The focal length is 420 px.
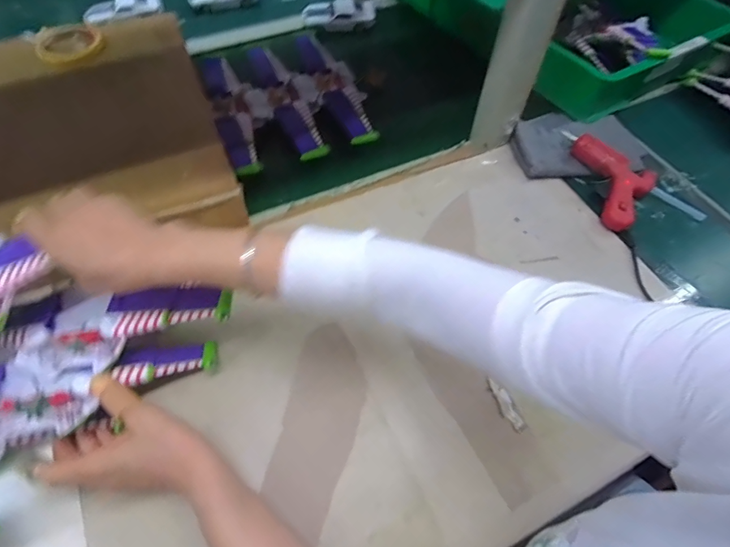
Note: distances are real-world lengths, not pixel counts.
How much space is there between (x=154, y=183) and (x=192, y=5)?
0.529 meters

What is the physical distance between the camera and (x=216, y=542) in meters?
0.318

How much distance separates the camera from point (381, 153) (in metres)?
0.714

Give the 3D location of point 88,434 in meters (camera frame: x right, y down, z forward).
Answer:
(-0.254, 0.148, 0.389)

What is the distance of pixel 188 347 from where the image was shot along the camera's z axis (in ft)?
1.428

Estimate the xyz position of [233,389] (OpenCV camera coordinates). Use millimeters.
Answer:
(-133, 117, 430)

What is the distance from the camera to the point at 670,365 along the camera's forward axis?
0.639 feet

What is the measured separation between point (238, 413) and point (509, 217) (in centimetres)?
40.1

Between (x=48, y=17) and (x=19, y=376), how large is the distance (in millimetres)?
860

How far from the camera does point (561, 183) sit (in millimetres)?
582

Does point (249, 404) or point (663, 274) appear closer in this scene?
point (249, 404)

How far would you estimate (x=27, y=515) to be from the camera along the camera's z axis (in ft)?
1.171

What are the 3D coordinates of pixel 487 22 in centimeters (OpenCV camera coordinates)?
(20.5, -42.2, 71.2)

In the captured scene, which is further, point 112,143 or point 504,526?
point 112,143

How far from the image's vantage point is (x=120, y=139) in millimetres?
540

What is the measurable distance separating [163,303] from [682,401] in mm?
382

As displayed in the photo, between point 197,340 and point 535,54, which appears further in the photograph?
point 535,54

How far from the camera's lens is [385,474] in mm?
385

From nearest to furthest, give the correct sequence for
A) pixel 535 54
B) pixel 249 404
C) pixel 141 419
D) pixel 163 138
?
pixel 141 419, pixel 249 404, pixel 535 54, pixel 163 138

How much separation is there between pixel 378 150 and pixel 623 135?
0.372 m

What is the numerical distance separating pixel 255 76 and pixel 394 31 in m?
0.305

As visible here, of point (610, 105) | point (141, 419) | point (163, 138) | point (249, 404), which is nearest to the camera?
point (141, 419)

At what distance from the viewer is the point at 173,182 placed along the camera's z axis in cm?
49.4
